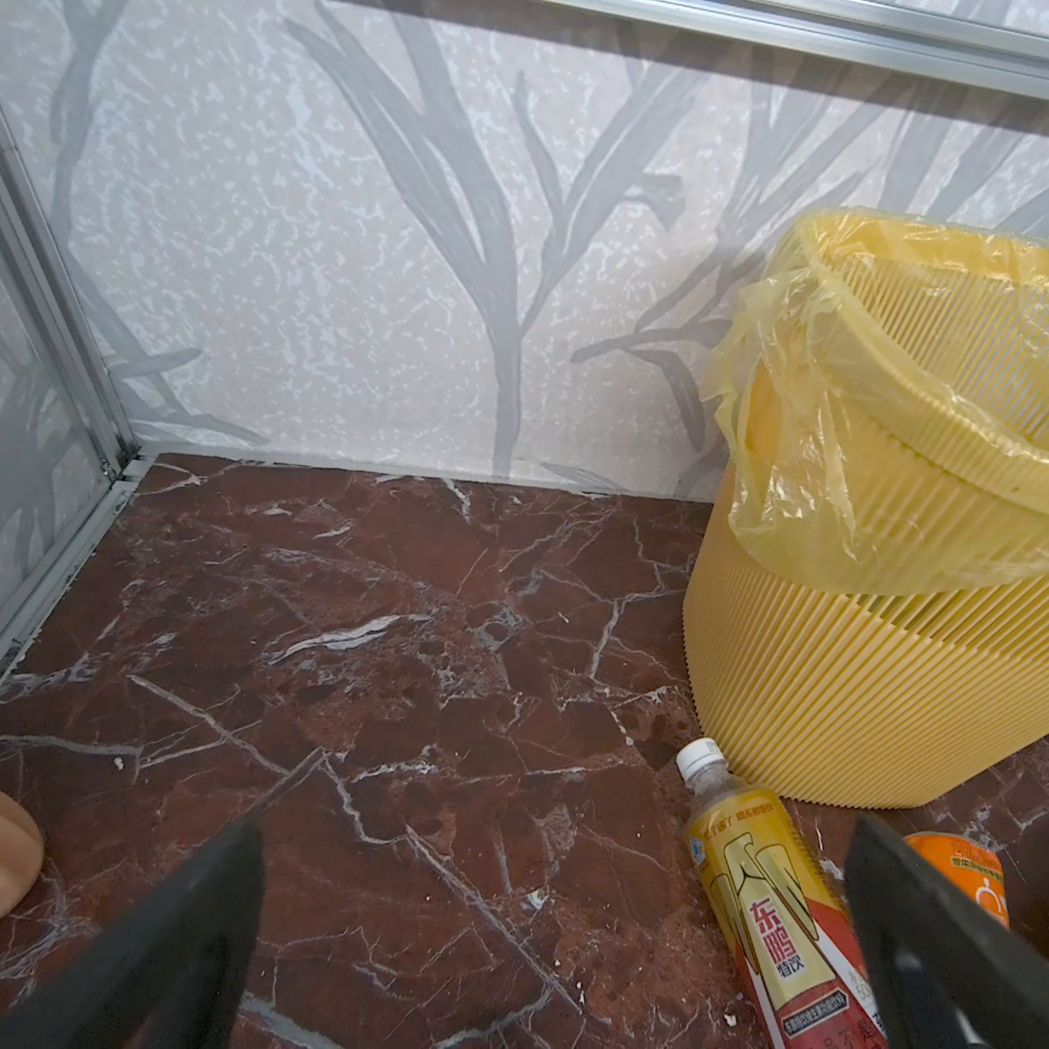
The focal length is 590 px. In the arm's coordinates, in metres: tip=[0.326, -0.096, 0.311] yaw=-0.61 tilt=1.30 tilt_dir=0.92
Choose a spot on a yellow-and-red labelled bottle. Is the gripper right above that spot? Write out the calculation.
Yellow-and-red labelled bottle: at (786, 927)
Where the gripper would land: below the image
Offset right in the image ≈ 0.163 m
Offset up in the image ≈ 0.059 m
Image right, in the arm's axes = (cos(yaw), sin(yaw)) = (cos(-0.61), sin(-0.61)) = (0.820, -0.573)
Image up, in the arm's axes = (-sin(yaw), cos(yaw)) = (0.573, 0.820)
Move = offset right × image right + offset up × image up = 0.163 × (0.820, -0.573) + 0.059 × (0.573, 0.820) = (0.167, -0.045) m
Target = tip + move = (0.326, -0.096) + (0.167, -0.045) = (0.493, -0.141) m
Distance to move = √(0.167² + (-0.045)²) = 0.173 m
Lined up (within 0.02 m)? 0.173 ≥ 0.02, so no
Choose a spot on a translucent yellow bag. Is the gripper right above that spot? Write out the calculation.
Translucent yellow bag: at (1037, 475)
Where the gripper would land: below the image
Offset right in the image ≈ 0.176 m
Offset up in the image ≈ 0.128 m
Image right, in the arm's axes = (cos(yaw), sin(yaw)) = (cos(-0.61), sin(-0.61)) = (0.820, -0.573)
Image up, in the arm's axes = (-sin(yaw), cos(yaw)) = (0.573, 0.820)
Move = offset right × image right + offset up × image up = 0.176 × (0.820, -0.573) + 0.128 × (0.573, 0.820) = (0.218, 0.004) m
Target = tip + move = (0.326, -0.096) + (0.218, 0.004) = (0.544, -0.092) m
Distance to move = √(0.218² + 0.004²) = 0.218 m
Lined up (within 0.02 m)? 0.218 ≥ 0.02, so no
